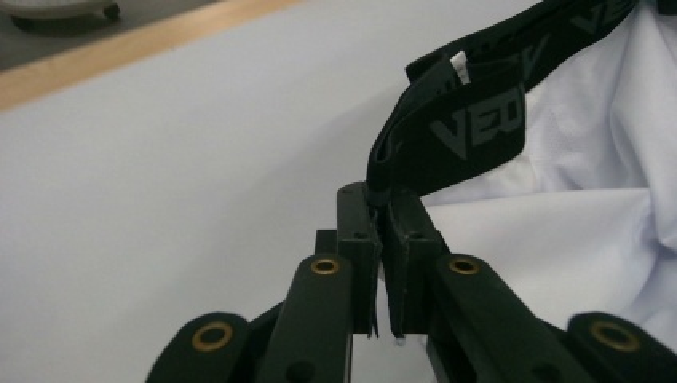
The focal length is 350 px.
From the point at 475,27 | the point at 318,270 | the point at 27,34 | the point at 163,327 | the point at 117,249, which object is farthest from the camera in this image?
the point at 27,34

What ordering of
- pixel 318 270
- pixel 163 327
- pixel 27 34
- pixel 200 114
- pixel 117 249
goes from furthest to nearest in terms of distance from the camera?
1. pixel 27 34
2. pixel 200 114
3. pixel 117 249
4. pixel 163 327
5. pixel 318 270

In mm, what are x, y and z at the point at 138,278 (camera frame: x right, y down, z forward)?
(-108, 47, 185)

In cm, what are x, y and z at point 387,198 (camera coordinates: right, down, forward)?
(1.5, 0.2, 10.6)

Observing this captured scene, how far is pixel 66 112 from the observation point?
0.855 feet

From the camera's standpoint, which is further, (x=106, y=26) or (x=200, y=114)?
(x=106, y=26)

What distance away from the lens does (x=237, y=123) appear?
25.7 centimetres

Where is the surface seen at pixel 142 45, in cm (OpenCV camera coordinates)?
(-20.1, -15.0, 35.2)

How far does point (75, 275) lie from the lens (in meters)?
0.185

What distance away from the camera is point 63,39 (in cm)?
137.6

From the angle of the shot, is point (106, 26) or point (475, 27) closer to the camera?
point (475, 27)

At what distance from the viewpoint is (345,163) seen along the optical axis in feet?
0.774

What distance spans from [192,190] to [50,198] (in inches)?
3.44

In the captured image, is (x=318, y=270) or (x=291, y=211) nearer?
(x=318, y=270)

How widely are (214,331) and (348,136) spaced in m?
0.204

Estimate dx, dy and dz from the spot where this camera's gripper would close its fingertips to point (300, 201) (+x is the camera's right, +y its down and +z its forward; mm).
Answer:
(-34, -1, 103)

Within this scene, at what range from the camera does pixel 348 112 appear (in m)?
0.267

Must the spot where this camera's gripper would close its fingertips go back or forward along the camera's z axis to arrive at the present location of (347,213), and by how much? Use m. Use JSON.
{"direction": "back", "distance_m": 0.019}

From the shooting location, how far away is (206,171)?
229 mm

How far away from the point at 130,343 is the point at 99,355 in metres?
0.013

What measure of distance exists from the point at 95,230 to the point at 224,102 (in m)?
0.127

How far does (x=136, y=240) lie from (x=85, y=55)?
10.01 inches

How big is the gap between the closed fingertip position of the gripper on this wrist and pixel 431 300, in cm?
4.1

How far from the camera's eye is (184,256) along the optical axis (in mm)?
193

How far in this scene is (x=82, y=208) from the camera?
0.691ft

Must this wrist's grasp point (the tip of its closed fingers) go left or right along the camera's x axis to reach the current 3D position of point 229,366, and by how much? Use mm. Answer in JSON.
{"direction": "left", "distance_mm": 26}

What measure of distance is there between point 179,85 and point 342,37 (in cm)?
15.4
